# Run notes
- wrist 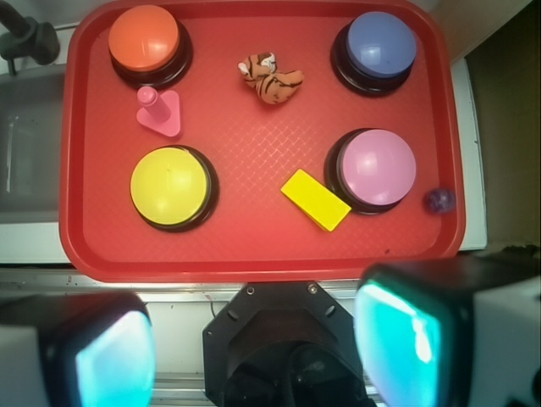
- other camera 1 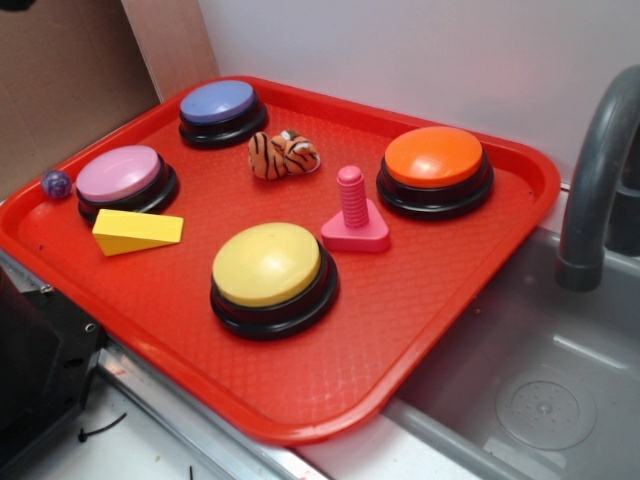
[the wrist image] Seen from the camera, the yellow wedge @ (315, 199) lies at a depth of 0.269 metres.
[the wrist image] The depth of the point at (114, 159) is 0.282 metres.
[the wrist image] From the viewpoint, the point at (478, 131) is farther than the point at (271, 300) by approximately 0.039 metres.
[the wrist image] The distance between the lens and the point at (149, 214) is 0.248 metres.
